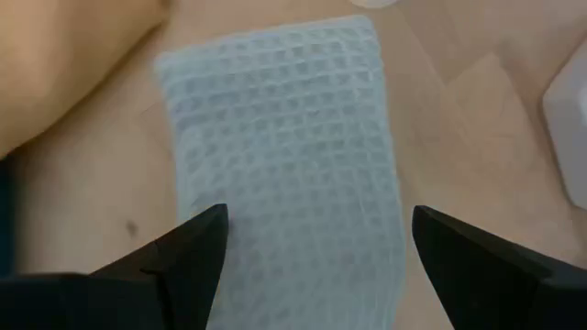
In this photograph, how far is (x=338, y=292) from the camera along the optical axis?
14.4 cm

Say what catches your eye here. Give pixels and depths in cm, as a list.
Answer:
- pale grey waffle cloth (284,174): 13.9 cm

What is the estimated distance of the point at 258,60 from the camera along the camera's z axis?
0.440 feet

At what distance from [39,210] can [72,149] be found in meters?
0.03

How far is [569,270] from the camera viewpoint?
0.205 feet

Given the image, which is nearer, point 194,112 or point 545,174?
point 194,112

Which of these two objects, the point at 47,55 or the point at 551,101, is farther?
the point at 551,101

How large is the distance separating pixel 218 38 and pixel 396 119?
0.327 ft

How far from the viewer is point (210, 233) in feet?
0.28

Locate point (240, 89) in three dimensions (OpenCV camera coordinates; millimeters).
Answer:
(-24, -35, 134)

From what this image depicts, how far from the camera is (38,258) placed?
13.9 centimetres

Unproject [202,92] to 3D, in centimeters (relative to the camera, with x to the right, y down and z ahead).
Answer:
(-4.1, -3.3, 13.3)

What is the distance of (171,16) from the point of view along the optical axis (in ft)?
0.47

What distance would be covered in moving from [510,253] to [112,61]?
16.3cm

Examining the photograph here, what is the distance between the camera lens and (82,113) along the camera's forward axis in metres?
0.14

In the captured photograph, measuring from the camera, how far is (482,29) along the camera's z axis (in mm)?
163

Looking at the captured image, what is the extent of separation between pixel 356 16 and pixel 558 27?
11.9cm
